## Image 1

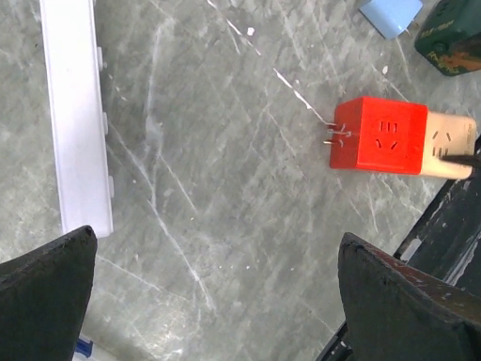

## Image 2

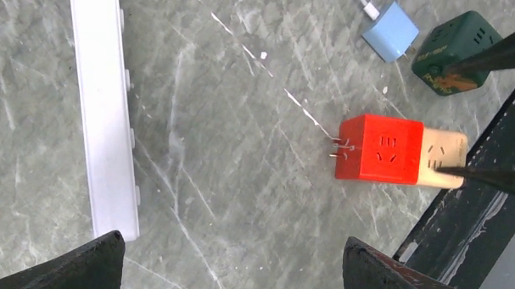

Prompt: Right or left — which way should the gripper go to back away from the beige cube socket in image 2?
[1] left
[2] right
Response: [1] left

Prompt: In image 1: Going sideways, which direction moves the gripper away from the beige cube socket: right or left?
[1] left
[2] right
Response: [1] left

